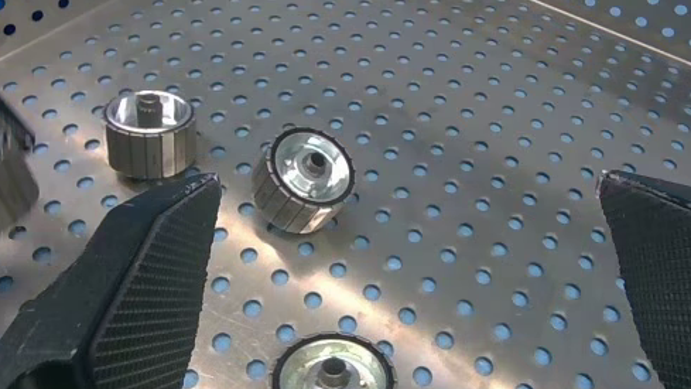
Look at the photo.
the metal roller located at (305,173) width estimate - 3.7 cm
